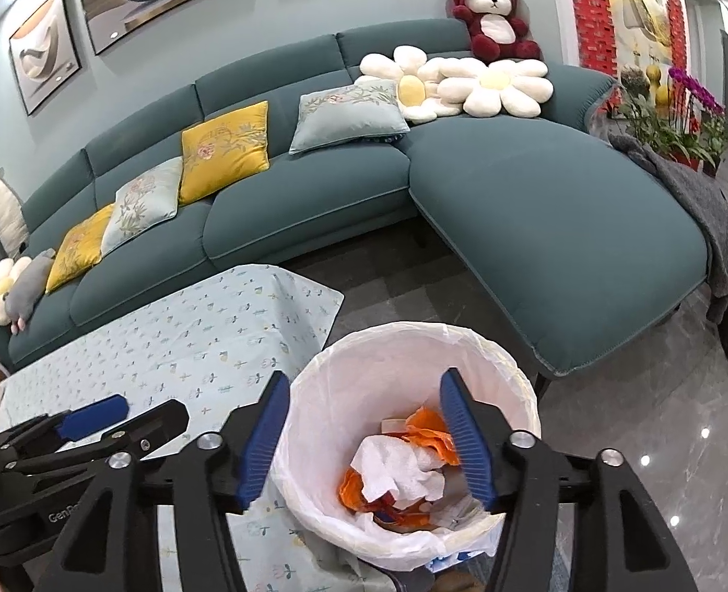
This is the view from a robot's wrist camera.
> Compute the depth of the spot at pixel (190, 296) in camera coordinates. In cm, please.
55.9 centimeters
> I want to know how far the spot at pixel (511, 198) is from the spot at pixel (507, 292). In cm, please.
22.0 centimeters
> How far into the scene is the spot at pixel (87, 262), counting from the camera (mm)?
974 millimeters
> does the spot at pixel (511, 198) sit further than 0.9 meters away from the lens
No
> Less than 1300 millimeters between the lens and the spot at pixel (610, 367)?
Yes
